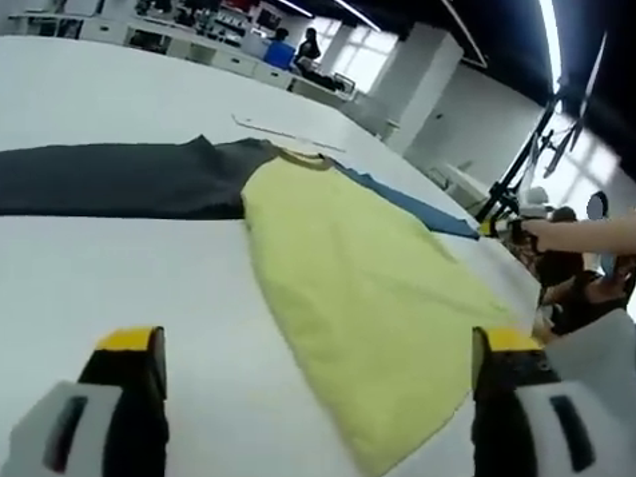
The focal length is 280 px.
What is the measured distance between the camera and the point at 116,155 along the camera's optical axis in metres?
0.223

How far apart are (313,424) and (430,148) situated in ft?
17.636

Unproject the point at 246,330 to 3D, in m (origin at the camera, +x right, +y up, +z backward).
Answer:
(-0.045, -0.059, -0.167)

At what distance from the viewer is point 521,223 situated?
19.58 inches

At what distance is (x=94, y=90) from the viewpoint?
300 mm

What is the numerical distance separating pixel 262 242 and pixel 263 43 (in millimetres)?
2774

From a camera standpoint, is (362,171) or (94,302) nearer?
(94,302)

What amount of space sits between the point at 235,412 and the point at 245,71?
245.4 cm

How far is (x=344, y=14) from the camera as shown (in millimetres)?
5130

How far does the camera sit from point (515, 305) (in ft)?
1.368

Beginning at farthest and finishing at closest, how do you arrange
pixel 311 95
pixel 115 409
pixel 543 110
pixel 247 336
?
pixel 543 110 > pixel 311 95 > pixel 247 336 > pixel 115 409

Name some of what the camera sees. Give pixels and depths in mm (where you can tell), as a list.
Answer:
- blue sleeve [410, 203]
- white table [36, 286]
- dark grey sleeve [90, 182]: 179 mm

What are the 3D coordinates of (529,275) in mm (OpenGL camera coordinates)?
(628, -128, -661)

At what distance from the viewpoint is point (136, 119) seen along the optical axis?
300 millimetres

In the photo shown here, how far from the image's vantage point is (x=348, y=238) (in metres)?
0.310

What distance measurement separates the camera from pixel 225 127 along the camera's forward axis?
0.417 metres

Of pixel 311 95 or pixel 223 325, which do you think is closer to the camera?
pixel 223 325

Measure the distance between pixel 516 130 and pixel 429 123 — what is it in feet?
5.599
